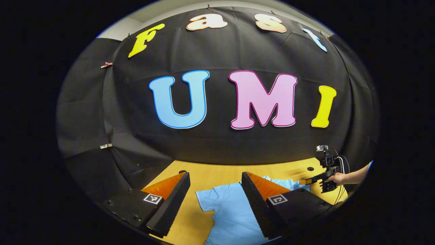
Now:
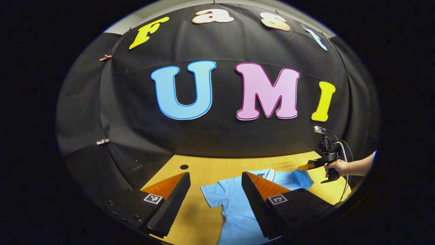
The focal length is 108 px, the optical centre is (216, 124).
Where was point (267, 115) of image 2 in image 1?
[263, 123]
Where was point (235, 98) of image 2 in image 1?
[230, 107]
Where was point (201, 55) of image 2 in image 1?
[195, 65]
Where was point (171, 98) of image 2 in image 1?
[168, 108]
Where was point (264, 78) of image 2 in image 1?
[259, 86]
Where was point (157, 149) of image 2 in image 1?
[157, 155]
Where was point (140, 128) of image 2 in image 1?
[142, 135]
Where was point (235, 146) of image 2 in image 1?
[232, 153]
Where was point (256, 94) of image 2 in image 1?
[250, 103]
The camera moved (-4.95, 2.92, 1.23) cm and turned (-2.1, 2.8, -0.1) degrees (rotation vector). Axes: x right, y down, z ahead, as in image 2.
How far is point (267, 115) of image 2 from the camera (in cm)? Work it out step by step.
Same point in image 1: (263, 123)
Lens distortion: too large to triangulate
Estimated depth ≈ 49.3 cm
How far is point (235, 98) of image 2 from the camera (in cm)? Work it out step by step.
Same point in image 1: (230, 107)
Lens distortion: too large to triangulate
Estimated depth ≈ 47.4 cm
